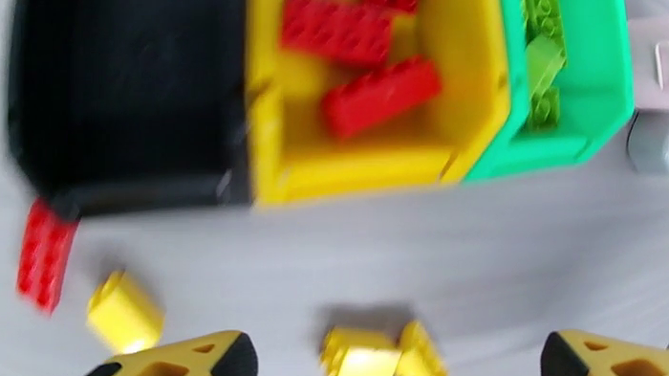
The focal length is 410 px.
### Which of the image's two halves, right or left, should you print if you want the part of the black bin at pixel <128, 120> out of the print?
right

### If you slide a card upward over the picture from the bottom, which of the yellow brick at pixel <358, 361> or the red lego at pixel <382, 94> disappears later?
the red lego

